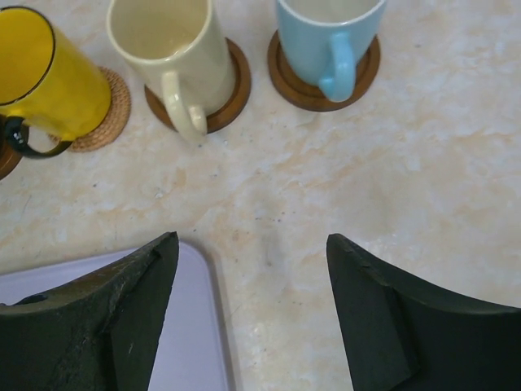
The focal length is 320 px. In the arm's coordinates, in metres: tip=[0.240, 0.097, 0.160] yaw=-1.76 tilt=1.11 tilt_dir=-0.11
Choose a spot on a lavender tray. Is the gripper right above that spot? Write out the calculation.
Lavender tray: pixel (200, 326)
Going straight down, the gripper lands at: (277, 257)
Offset right in the image ~ -0.070 m
Offset up in the image ~ -0.061 m
Image right, in the arm's axes = (cos(yaw), sin(yaw)) = (cos(-1.76), sin(-1.76)) = (-0.188, -0.982)
Image up, in the arm's axes = (-sin(yaw), cos(yaw)) = (0.982, -0.188)
Move = offset right * image right + offset up * image up = -0.070 * (-0.188, -0.982) + (-0.061) * (0.982, -0.188) = (-0.047, 0.080) m
New position = tip + move = (0.240, 0.097) + (-0.047, 0.080) = (0.193, 0.177) m
Distance to move = sqrt((-0.047)**2 + 0.080**2) = 0.093 m
Lined up (within 0.02 m)? 0.093 >= 0.02, so no
